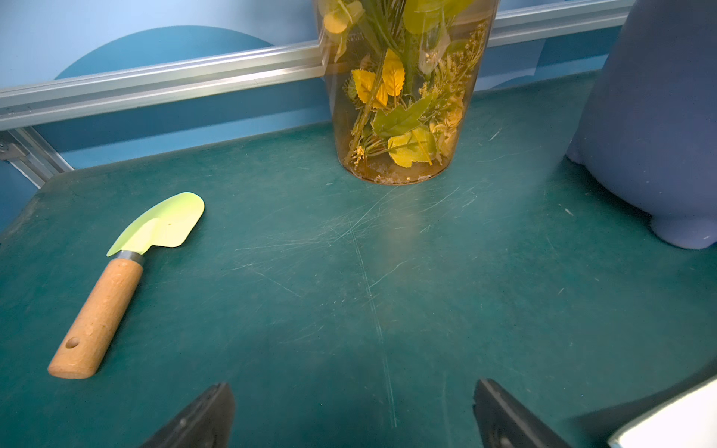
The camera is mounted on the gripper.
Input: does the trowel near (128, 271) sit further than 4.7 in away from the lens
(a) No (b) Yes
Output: (b) Yes
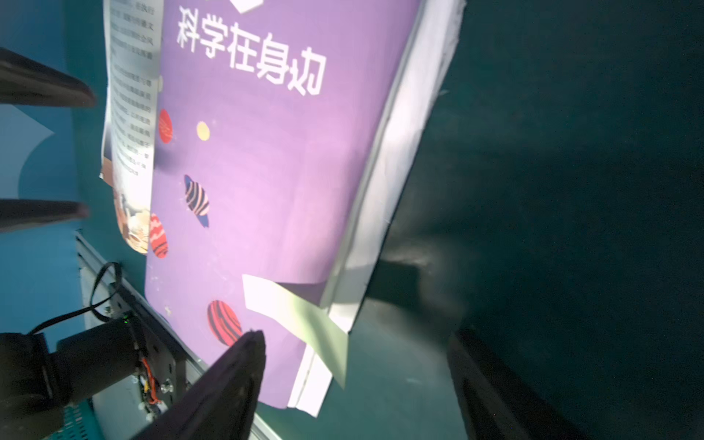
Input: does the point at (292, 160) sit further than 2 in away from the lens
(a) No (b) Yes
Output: (b) Yes
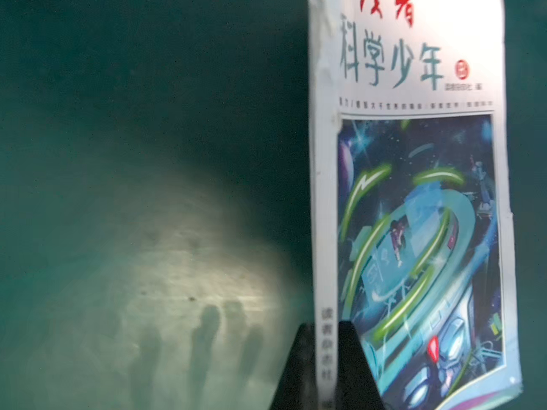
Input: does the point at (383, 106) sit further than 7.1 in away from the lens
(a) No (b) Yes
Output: (a) No
